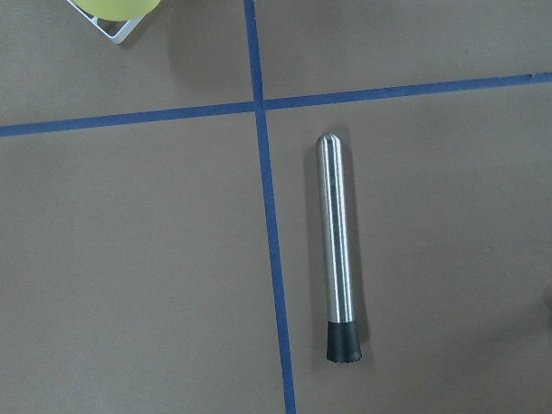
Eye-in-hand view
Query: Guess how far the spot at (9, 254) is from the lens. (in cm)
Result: 40.2 cm from the camera.
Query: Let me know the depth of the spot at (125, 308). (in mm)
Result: 402 mm from the camera.
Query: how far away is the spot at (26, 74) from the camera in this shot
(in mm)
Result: About 404 mm.
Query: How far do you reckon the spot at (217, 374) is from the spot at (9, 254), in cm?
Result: My estimate is 23.0 cm.
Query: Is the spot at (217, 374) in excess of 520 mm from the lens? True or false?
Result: false
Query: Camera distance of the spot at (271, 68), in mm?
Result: Roughly 406 mm from the viewpoint.
